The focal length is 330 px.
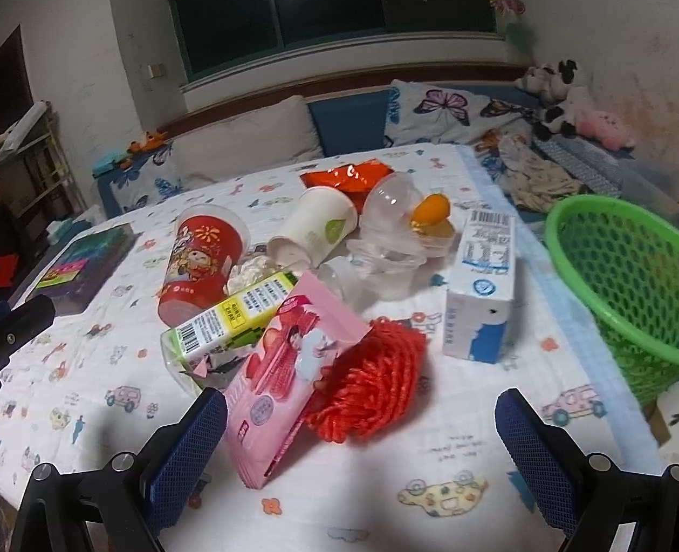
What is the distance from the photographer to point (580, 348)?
0.651ft

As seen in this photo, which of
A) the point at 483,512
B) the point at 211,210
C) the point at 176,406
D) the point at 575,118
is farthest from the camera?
the point at 575,118

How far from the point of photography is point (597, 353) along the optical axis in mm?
189

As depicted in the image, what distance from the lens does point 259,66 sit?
1733mm

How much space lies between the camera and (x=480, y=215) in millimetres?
248

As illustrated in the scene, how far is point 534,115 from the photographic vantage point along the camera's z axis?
3.566ft

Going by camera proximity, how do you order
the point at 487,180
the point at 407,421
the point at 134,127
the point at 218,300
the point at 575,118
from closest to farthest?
the point at 407,421, the point at 218,300, the point at 487,180, the point at 575,118, the point at 134,127

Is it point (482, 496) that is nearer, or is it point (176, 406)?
point (482, 496)

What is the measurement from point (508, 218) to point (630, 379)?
0.203 m

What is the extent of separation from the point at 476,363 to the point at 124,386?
0.316 m

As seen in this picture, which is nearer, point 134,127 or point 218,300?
point 218,300

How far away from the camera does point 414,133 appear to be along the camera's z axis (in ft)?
3.777

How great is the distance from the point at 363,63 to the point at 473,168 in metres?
1.643

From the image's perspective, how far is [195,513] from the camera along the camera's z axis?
6.34 inches

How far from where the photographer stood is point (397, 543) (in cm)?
13.4

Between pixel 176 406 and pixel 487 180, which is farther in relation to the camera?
pixel 487 180

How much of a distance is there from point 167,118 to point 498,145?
5.866ft

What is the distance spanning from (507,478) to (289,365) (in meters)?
0.145

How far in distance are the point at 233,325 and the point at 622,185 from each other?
95.7 cm

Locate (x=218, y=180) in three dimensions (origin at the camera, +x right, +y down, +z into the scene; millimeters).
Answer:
(-480, -381, 1220)

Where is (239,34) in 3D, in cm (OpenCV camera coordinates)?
(-68.8, -160.3, 170.0)

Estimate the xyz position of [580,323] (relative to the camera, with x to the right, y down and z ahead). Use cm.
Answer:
(19.3, 3.6, 21.4)

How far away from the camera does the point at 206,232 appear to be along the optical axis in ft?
1.029
